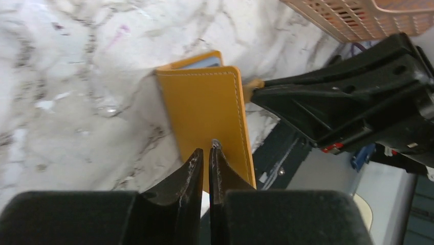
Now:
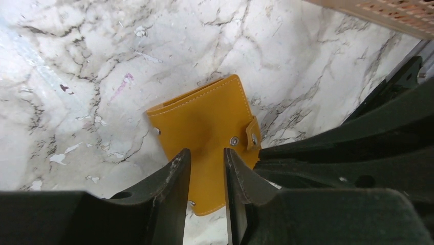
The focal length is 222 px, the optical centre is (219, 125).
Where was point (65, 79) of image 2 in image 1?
[58, 17]
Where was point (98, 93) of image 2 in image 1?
[93, 39]
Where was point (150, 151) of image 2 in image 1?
[141, 108]
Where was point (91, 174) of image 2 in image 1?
[82, 127]
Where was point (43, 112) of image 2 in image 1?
[33, 49]
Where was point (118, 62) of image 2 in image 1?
[114, 11]
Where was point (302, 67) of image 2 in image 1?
[264, 48]
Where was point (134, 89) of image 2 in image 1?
[128, 42]
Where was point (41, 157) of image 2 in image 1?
[26, 102]
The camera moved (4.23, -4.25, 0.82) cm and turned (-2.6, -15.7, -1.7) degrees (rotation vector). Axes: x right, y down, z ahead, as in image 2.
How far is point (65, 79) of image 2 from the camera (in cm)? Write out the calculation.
In image 1: (58, 17)
Lens distortion: small
With the camera's turn undone = (58, 17) rotated by (2.6, 15.7, 1.7) degrees = (138, 17)
Shift in x = 138 − 65 = 73 px
Pixels from centre = 138 − 219 = -81 px
Depth = (focal length × move right − pixels from centre × move ahead) ÷ shift = (222 × 4.23 − (-81) × 0.82) ÷ 73 = (939.06 − (-66.42)) ÷ 73 = 1005.48 ÷ 73 = 13.8 cm
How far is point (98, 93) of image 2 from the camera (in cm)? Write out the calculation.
In image 1: (93, 39)
Lens distortion: small
With the camera's turn undone = (93, 39) rotated by (2.6, 15.7, 1.7) degrees = (165, 34)
Shift in x = 165 − 98 = 67 px
Pixels from centre = 165 − 219 = -54 px
Depth = (focal length × move right − pixels from centre × move ahead) ÷ shift = (222 × 4.23 − (-54) × 0.82) ÷ 67 = (939.06 − (-44.28)) ÷ 67 = 983.34 ÷ 67 = 14.7 cm
